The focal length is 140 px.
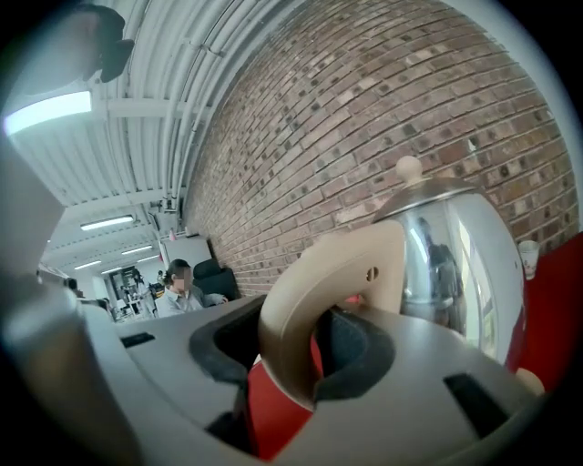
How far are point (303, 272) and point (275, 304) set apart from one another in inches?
1.04

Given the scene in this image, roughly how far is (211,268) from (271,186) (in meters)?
1.129

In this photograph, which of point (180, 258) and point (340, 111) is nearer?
point (340, 111)

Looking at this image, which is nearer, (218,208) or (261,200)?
(261,200)

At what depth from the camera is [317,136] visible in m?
0.498

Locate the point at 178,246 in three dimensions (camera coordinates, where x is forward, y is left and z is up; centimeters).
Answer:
(128.3, 125.9, -18.2)

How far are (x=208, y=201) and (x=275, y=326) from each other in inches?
67.15

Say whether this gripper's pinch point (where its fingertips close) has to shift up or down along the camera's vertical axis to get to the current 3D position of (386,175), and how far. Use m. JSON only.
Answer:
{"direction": "up", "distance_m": 0.232}

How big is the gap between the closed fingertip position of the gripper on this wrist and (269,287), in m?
0.937

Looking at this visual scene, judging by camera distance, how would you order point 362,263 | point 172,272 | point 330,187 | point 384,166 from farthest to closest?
point 172,272 > point 330,187 > point 384,166 > point 362,263

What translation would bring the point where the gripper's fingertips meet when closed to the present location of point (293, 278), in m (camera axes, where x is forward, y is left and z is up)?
(-0.028, -0.008, 0.025)

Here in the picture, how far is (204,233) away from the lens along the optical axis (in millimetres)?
1782

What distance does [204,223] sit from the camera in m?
1.679

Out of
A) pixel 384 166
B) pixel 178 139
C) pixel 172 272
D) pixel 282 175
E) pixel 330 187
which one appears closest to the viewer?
pixel 384 166

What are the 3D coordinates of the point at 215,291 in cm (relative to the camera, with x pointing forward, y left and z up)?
(127.8, 80.6, -65.6)

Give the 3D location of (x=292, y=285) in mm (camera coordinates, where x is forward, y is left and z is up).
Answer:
(76, -1, -32)

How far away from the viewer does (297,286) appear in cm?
7.5

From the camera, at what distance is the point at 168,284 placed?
0.782 meters

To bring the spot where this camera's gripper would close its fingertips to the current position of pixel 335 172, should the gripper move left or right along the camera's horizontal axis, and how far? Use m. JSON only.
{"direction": "right", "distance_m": 0.176}

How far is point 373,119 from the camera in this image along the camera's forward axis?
0.352m

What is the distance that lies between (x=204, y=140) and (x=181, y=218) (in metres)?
2.623

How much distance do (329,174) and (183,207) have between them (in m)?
3.459

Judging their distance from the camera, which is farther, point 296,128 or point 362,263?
point 296,128

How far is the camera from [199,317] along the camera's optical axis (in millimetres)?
63

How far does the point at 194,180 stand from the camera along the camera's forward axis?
5.635 feet

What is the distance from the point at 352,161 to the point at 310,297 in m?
0.508

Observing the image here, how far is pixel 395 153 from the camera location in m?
0.342
